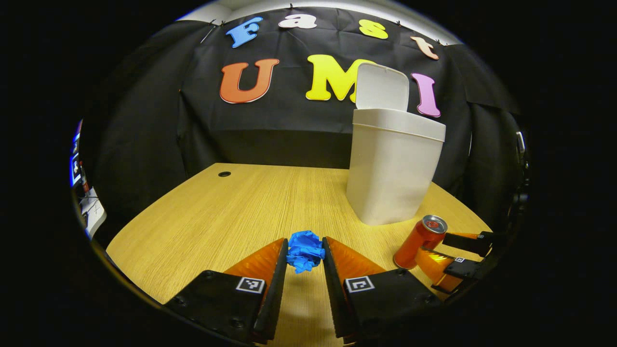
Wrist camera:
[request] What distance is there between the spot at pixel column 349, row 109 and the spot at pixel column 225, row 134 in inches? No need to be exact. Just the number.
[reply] 23
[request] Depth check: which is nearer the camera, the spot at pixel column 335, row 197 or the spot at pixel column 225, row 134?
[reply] spot at pixel column 335, row 197
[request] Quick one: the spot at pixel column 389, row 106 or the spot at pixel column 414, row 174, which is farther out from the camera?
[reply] spot at pixel column 389, row 106
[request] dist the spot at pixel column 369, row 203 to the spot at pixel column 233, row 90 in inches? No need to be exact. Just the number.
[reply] 30
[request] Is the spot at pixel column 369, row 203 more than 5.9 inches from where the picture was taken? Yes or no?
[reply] yes
